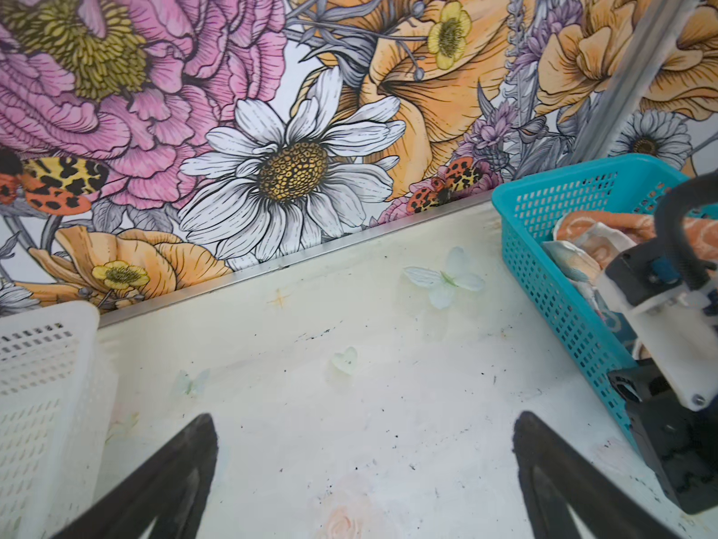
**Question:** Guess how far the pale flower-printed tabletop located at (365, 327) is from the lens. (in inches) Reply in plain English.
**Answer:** The camera's distance to the pale flower-printed tabletop located at (365, 327) comes out to 16 in.

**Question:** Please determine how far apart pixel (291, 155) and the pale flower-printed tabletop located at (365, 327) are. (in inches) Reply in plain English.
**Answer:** A string stretched from pixel (291, 155) to the pale flower-printed tabletop located at (365, 327) would measure 9 in.

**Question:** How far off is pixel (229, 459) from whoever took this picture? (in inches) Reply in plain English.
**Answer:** Along the camera's viewing axis, pixel (229, 459) is 13 in out.

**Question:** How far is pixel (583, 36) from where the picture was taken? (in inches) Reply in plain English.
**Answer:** Seen from the camera, pixel (583, 36) lies at a depth of 17 in.

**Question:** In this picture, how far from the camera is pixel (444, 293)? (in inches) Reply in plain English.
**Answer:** Seen from the camera, pixel (444, 293) lies at a depth of 17 in.

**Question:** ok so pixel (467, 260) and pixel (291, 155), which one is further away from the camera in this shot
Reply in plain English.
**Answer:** In this photo, of pixel (467, 260) and pixel (291, 155), the more distant one is pixel (467, 260).

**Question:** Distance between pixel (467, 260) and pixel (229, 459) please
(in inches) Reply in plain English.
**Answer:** The direct distance between pixel (467, 260) and pixel (229, 459) works out to 15 in.

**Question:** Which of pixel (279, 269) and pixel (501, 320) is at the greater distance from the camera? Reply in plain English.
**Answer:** As for pixel (279, 269) and pixel (501, 320), the farther away is pixel (279, 269).

